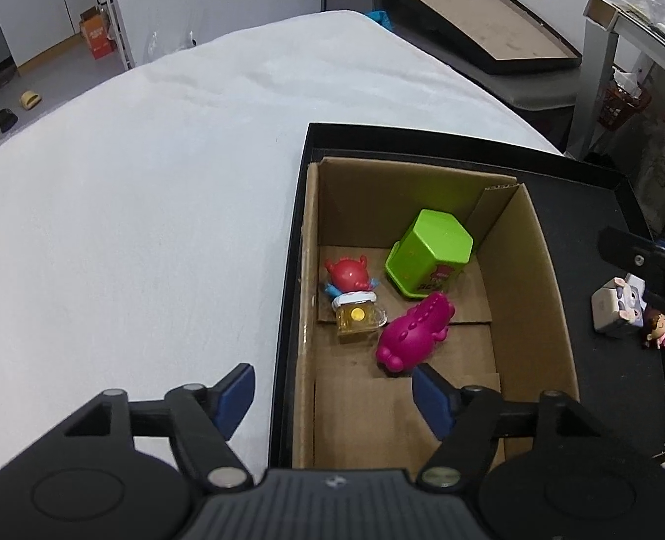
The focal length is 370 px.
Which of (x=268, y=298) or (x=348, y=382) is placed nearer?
(x=348, y=382)

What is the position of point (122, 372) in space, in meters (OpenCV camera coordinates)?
(-0.172, 0.083, 0.257)

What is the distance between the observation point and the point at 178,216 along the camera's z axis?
0.342 m

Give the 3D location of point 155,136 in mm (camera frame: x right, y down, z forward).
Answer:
(-228, -174, 412)

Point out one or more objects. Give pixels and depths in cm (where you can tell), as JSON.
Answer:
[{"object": "green hexagonal container", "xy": [430, 253], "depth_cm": 24.4}, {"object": "black tray", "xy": [584, 186], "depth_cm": 38.3}, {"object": "small doll", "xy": [654, 328]}, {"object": "yellow mug toy", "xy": [358, 317], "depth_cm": 25.3}, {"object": "cardboard box", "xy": [525, 270], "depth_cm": 23.2}, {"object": "magenta dinosaur toy", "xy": [414, 334], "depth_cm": 24.2}]

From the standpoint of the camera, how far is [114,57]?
58.31 inches

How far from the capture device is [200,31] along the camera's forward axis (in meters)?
1.247

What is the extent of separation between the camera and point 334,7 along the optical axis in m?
1.403

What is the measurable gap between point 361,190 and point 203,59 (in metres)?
0.467

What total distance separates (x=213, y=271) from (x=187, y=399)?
0.230 meters

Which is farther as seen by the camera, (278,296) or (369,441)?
(278,296)

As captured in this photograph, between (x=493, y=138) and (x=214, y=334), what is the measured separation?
0.405 metres

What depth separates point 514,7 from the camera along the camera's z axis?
2.375 ft

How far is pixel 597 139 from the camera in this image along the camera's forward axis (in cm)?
62.8

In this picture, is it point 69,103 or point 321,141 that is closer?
point 321,141

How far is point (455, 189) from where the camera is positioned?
0.830 ft

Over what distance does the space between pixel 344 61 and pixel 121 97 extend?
35.9cm

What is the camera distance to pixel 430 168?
0.791 ft
